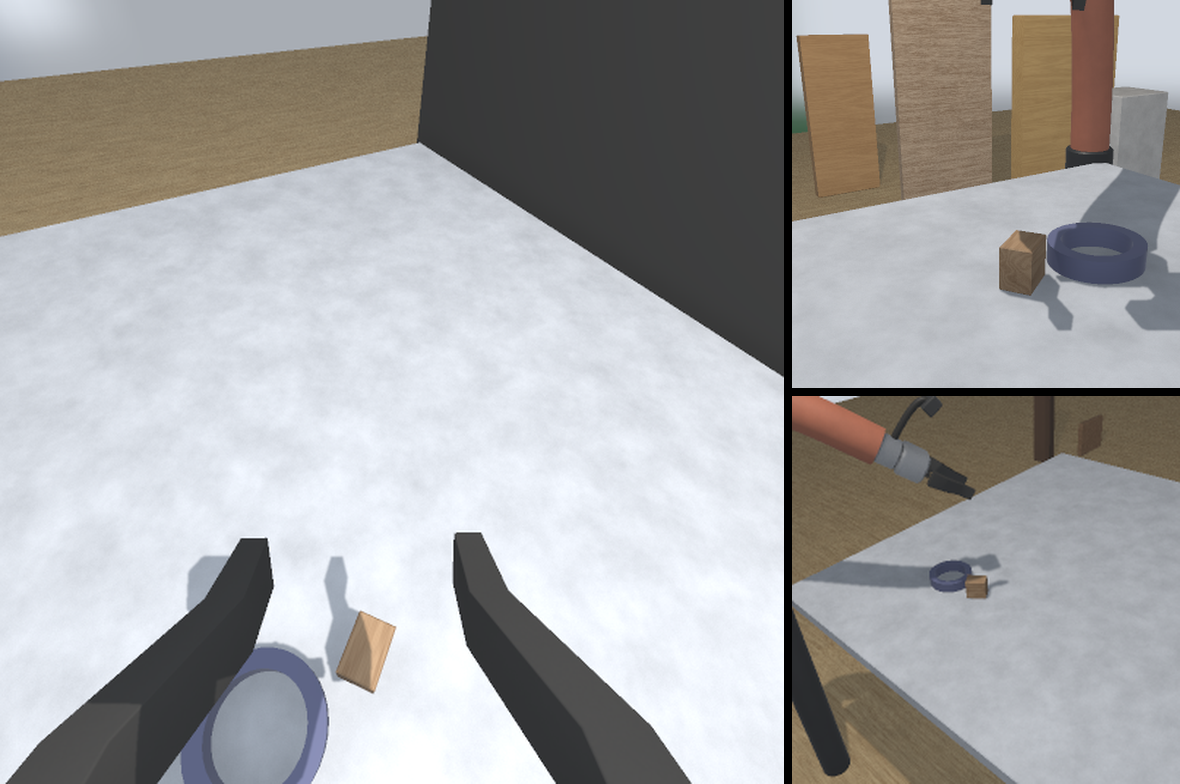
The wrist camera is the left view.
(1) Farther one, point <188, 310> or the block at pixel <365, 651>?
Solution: Point <188, 310> is deeper.
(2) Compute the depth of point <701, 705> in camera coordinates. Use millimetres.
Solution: Approximately 356 millimetres.
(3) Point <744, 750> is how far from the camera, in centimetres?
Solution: Maybe 33.9 centimetres.
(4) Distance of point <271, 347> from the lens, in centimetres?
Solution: The depth is 57.9 centimetres.
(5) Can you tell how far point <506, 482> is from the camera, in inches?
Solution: Somewhere near 18.7 inches.
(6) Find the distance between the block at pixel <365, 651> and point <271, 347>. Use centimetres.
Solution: Around 39.6 centimetres, point to point.
